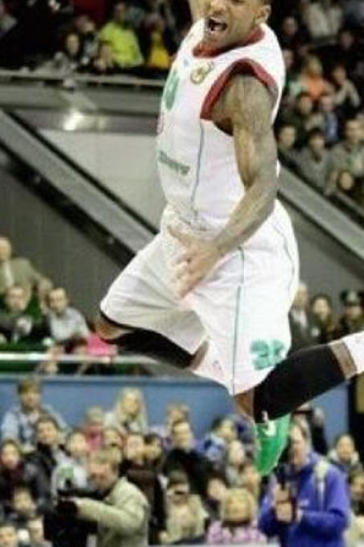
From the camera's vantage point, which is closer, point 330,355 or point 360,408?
point 330,355

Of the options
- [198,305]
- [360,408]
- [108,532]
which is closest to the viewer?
[198,305]

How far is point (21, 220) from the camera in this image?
79.4 feet

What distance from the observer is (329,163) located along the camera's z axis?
86.8 feet

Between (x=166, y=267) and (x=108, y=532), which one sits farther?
(x=108, y=532)

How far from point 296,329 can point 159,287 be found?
13395 millimetres

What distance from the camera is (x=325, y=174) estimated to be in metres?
26.3

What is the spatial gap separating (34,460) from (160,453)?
96 centimetres

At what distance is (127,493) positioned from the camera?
1530 centimetres

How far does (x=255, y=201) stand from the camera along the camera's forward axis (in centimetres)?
842

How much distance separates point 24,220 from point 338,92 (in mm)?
5180

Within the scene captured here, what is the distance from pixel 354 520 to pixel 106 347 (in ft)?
11.7

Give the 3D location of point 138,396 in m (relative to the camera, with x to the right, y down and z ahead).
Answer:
(-0.35, 0.99, 19.99)

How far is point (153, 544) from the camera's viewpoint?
18.4 m

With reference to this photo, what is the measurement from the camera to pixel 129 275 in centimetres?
905

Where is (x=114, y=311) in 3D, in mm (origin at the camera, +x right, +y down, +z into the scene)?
(-248, 137, 9054)

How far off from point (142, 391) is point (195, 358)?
1225 cm

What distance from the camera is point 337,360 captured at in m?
8.93

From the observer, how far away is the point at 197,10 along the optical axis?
8.77 m

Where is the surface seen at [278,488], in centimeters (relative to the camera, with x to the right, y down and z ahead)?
(62, 140, 1609)

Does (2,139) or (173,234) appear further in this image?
(2,139)

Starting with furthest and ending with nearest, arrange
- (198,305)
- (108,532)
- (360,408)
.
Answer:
(360,408)
(108,532)
(198,305)

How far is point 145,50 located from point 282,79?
18.6m
